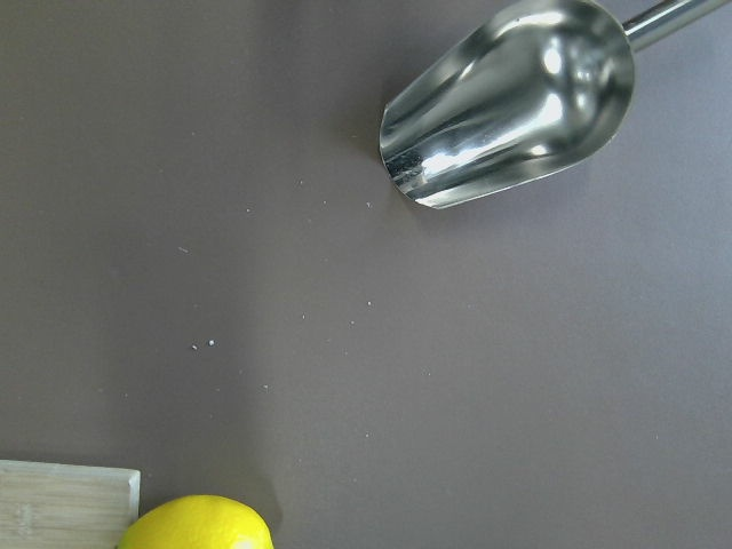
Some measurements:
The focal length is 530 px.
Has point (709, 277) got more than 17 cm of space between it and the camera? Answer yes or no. Yes
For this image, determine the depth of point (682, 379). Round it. About 36 cm
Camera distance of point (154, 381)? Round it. About 34 cm
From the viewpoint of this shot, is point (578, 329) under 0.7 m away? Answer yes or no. Yes
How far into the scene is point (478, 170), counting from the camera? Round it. About 32 cm
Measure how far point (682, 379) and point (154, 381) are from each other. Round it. About 35 cm
